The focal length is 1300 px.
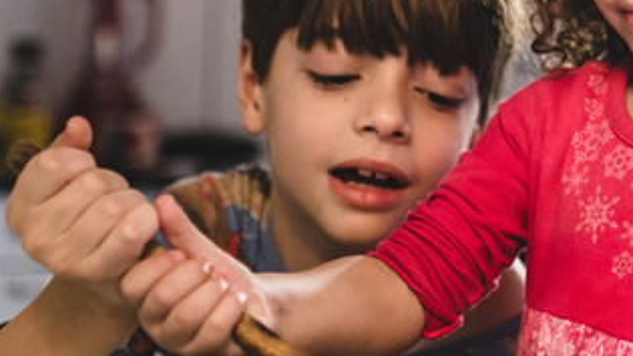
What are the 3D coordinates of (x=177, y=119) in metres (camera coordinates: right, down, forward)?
(-0.37, -0.16, 3.60)

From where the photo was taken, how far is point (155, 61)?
11.6 ft

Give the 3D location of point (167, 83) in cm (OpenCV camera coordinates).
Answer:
(-39, -25, 357)

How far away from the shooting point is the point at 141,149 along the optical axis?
322 centimetres

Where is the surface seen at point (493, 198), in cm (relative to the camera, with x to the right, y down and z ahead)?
(11, 1, 83)

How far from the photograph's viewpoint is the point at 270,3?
1073 mm

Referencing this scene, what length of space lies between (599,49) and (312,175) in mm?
244

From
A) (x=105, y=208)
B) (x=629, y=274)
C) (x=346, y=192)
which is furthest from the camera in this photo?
(x=346, y=192)

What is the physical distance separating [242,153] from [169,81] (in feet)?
1.43

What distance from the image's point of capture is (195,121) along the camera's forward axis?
11.9ft

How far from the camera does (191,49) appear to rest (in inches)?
141

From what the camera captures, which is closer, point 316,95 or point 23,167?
point 23,167

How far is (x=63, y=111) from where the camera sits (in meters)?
3.30

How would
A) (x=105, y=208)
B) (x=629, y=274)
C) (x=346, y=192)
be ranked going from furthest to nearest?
1. (x=346, y=192)
2. (x=629, y=274)
3. (x=105, y=208)

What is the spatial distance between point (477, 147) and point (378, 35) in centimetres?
18

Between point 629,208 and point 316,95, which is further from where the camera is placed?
point 316,95

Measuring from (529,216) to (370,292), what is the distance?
0.13 m

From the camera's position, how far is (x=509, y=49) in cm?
111

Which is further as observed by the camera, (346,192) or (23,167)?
(346,192)

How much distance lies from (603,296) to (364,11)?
0.35 meters

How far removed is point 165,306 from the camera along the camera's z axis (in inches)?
23.9

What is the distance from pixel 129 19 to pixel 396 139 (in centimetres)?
244

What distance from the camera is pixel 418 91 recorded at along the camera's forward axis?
1.01m
